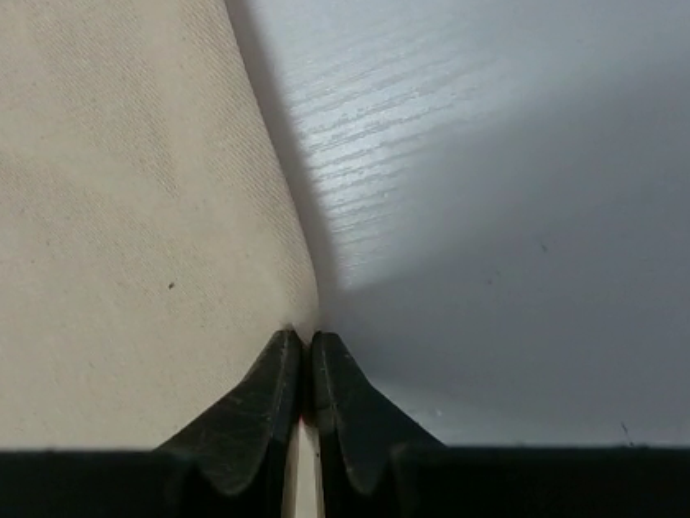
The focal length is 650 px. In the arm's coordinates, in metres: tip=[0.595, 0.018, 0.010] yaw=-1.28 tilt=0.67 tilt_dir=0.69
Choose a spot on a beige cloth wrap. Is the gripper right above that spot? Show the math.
Beige cloth wrap: pixel (15, 224)
Where the gripper would land: (296, 335)
Error right in the picture ≈ -0.066 m
Error up in the picture ≈ 0.024 m
Picture right, in the arm's axes = (cos(yaw), sin(yaw)) = (cos(-1.28), sin(-1.28)) = (0.287, -0.958)
Picture up, in the arm's axes = (-sin(yaw), cos(yaw)) = (0.958, 0.287)
Move = error right * picture right + error up * picture up = -0.066 * (0.287, -0.958) + 0.024 * (0.958, 0.287) = (0.004, 0.070) m
Goal = tip + move = (0.595, 0.018) + (0.004, 0.070) = (0.599, 0.088) m
Length of the move = sqrt(0.004^2 + 0.070^2) = 0.070 m
Lined up (within 0.02 m)? 0.070 >= 0.02, so no
